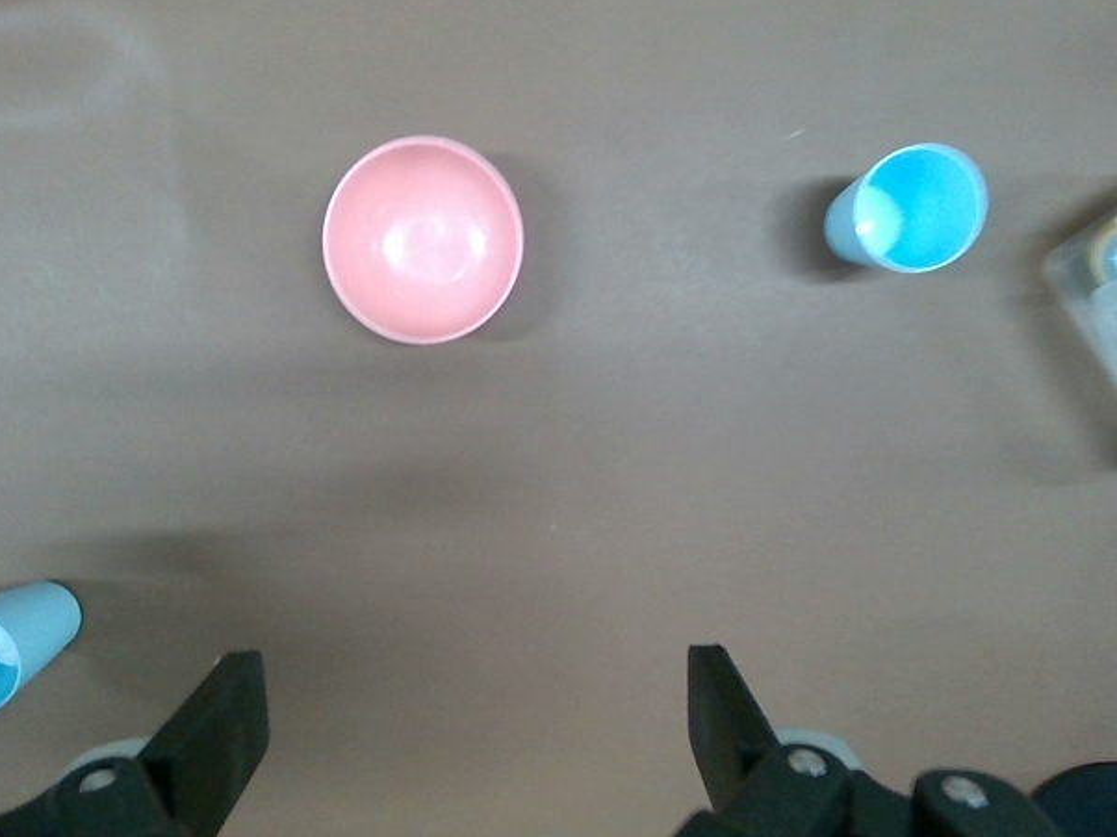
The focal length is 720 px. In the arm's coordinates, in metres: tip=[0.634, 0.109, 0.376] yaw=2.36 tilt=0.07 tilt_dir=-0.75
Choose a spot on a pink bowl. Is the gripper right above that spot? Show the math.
Pink bowl: pixel (422, 234)
Going straight down, the gripper lands at: (545, 414)
Gap right in the picture ≈ -0.086 m
Gap up in the picture ≈ 0.131 m
Picture right, in the arm's axes = (cos(yaw), sin(yaw)) = (cos(2.36), sin(2.36)) = (-0.710, 0.704)
Picture up, in the arm's axes = (-sin(yaw), cos(yaw)) = (-0.704, -0.710)
Move = gap right × picture right + gap up × picture up = -0.086 × (-0.710, 0.704) + 0.131 × (-0.704, -0.710) = (-0.031, -0.154) m
Target = tip + move = (0.634, 0.109) + (-0.031, -0.154) = (0.603, -0.045) m
Length of the move = √((-0.031)² + (-0.154)²) = 0.157 m
Lined up (within 0.02 m)? 0.157 ≥ 0.02, so no
